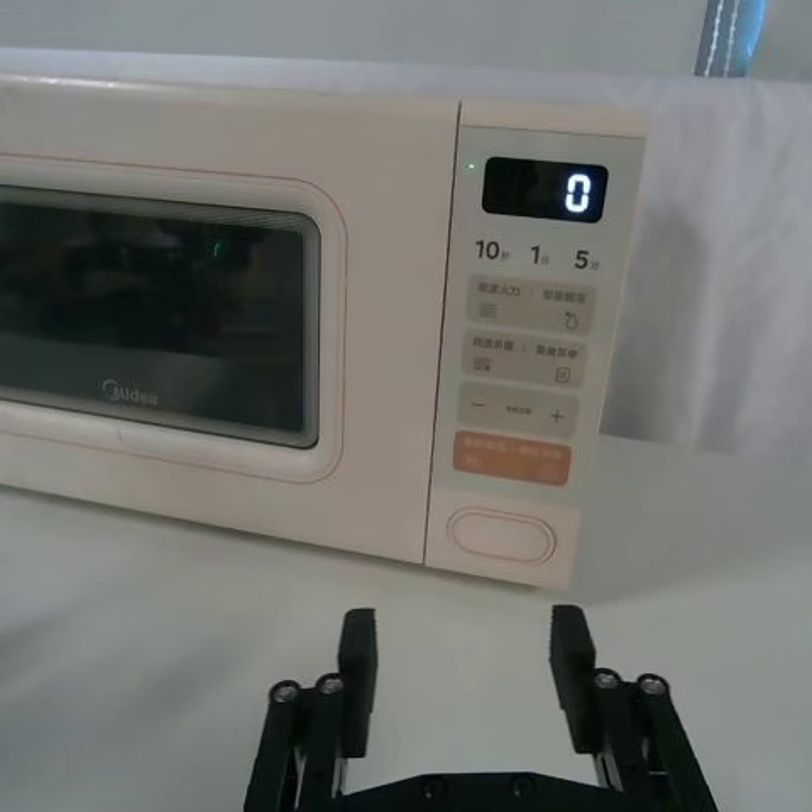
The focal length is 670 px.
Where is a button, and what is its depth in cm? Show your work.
Location: (503, 535)
Edges: (449, 528), (555, 543)
Apparent span = √((555 - 449)² + (543 - 528)²) = 107 px
Real span ≈ 5.6 cm
Distance from the camera = focal length · real span / apparent span = 670 · 5.6 / 107 = 35.1 cm
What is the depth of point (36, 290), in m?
0.36
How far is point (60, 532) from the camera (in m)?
0.40
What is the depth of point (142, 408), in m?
0.38
